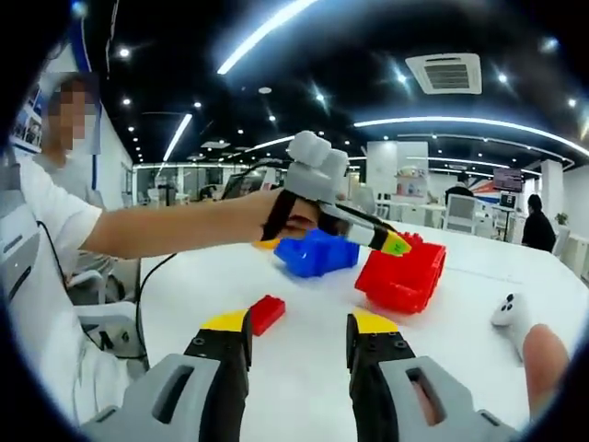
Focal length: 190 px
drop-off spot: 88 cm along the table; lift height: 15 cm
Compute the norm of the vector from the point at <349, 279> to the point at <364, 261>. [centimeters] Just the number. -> 10.7
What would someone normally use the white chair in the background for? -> Sitting on
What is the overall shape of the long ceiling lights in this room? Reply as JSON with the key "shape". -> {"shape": "long thin strip"}
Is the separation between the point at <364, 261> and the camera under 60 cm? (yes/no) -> yes
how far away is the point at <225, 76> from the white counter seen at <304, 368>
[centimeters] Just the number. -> 337.6
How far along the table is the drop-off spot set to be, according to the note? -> The note sets the drop-off spot at 88 cm along the table.
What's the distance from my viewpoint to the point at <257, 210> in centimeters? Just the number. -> 21.8
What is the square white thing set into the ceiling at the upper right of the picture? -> It looks like a ceiling air-conditioning unit or vent.
